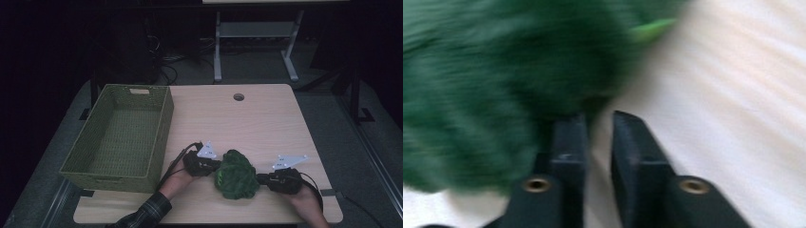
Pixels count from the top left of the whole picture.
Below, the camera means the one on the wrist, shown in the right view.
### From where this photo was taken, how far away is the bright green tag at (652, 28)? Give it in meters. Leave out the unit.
0.128

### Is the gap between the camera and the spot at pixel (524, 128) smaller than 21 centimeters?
Yes

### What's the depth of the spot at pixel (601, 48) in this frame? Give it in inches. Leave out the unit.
3.7

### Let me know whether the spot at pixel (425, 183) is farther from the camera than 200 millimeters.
No

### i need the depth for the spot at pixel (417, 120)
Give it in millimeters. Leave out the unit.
76

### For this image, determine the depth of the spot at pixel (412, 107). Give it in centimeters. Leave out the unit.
7.6

